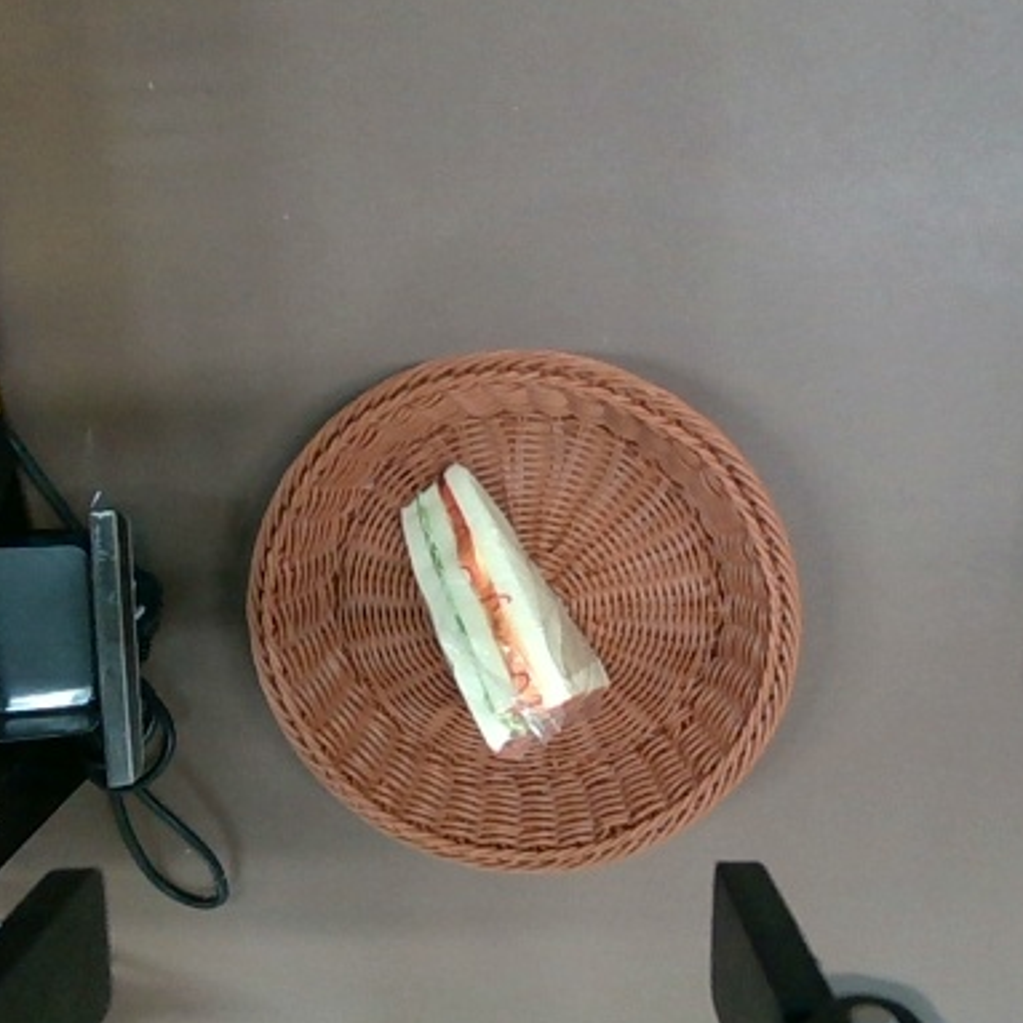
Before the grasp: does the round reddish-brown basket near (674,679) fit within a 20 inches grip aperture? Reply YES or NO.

YES

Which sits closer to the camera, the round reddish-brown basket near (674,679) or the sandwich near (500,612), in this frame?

sandwich

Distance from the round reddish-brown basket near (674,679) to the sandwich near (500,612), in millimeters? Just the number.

141

